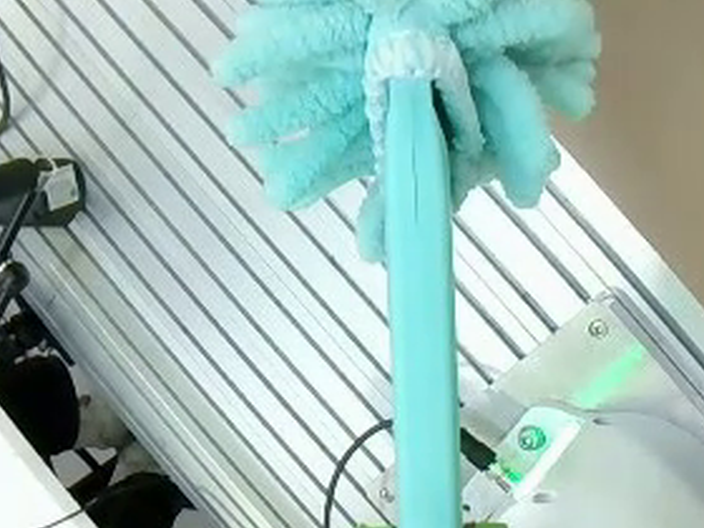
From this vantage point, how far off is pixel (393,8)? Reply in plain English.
Pixel (393,8) appears at a camera distance of 122 millimetres.

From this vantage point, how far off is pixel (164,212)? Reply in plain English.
Pixel (164,212) appears at a camera distance of 666 millimetres.

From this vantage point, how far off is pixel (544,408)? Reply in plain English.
Pixel (544,408) appears at a camera distance of 532 millimetres.

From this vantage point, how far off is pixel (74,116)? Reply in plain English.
Pixel (74,116) appears at a camera distance of 683 millimetres.

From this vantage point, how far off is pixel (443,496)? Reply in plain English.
Pixel (443,496) appears at a camera distance of 121 millimetres.

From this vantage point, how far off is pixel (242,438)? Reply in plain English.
Pixel (242,438) appears at a camera distance of 701 millimetres.

